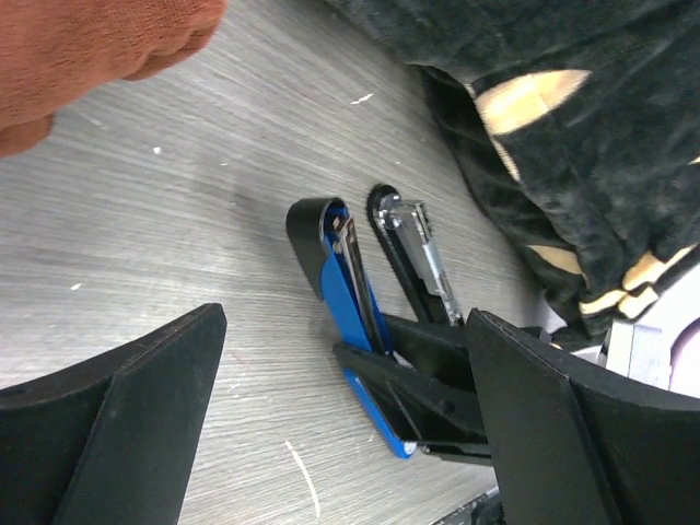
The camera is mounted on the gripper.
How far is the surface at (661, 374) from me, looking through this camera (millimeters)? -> 187 millimeters, roughly.
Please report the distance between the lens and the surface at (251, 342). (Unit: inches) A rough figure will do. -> Somewhere near 10 inches.
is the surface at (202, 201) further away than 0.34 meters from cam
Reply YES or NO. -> NO.
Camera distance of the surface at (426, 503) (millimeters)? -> The depth is 445 millimeters.
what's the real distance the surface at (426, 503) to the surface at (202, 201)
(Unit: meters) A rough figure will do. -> Straight line: 0.39 meters.
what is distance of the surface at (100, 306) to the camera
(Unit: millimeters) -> That's 194 millimeters.
